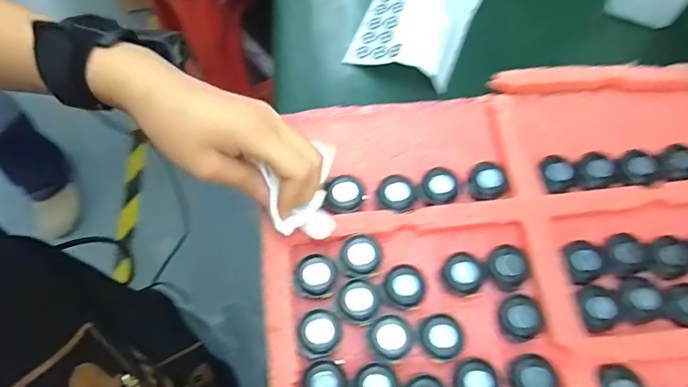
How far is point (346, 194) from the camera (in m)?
0.32
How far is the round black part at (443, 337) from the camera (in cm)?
28.8
